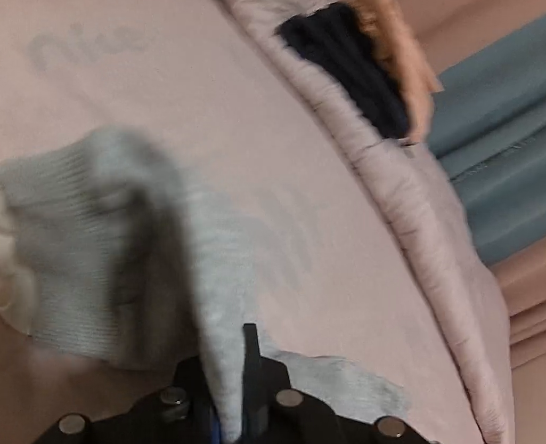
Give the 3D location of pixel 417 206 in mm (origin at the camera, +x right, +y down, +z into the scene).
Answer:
(248, -31, 522)

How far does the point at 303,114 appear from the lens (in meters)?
0.483

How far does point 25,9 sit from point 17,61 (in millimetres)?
78

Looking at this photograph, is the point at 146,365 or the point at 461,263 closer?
the point at 146,365

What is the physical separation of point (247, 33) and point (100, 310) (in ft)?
1.639

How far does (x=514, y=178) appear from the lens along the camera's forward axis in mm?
1046

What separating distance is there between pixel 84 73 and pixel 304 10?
0.510 metres

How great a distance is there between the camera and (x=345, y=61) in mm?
471

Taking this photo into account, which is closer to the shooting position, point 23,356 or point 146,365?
point 23,356

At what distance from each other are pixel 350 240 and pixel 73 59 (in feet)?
1.135

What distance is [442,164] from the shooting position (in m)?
1.151

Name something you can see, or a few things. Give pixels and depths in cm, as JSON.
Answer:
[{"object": "grey sleeve", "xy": [141, 243], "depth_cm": 11.5}]

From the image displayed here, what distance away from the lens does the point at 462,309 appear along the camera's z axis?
1.725ft

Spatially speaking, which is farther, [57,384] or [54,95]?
[54,95]

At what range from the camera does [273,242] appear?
0.873 ft

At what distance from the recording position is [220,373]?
0.261ft

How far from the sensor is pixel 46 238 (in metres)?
0.107

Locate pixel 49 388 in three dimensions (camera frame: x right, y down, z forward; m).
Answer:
(-0.090, 0.067, 0.097)
